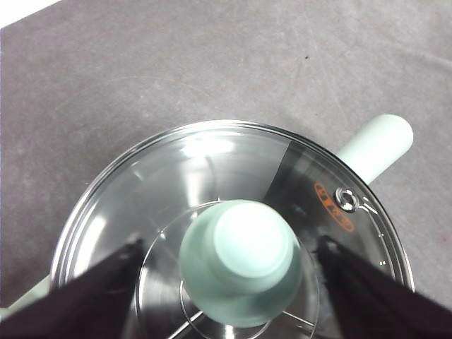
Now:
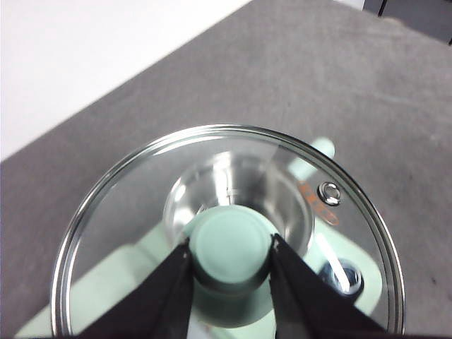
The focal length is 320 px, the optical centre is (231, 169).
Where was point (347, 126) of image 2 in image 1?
[389, 96]
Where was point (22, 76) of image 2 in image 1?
out of view
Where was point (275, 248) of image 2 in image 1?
on the gripper
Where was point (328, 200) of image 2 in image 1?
moved
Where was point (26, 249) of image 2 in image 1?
out of view
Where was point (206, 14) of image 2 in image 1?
out of view
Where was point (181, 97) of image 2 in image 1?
[146, 33]
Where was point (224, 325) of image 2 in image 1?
moved
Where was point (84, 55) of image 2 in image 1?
out of view
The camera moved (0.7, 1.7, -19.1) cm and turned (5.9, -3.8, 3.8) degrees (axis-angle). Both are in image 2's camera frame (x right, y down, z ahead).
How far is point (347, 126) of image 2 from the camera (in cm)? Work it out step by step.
Same point in image 1: (389, 96)
Lens distortion: small
Without the rotation = (389, 96) rotated by (-5.9, 3.8, -3.8) degrees = (409, 117)
Disparity in x = 409 - 347 = 62 px
Pixels from centre = 409 - 231 = 178 px
Depth = (focal length * move right - pixels from centre * move ahead) / disparity = (320 * 0.7 - 178 * (-19.1)) / 62 = (224 - (-3399.8)) / 62 = 3623.8 / 62 = 58.4 cm
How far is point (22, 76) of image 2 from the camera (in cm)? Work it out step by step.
Same point in image 1: out of view, so can't triangulate
Estimated depth: about 49.5 cm
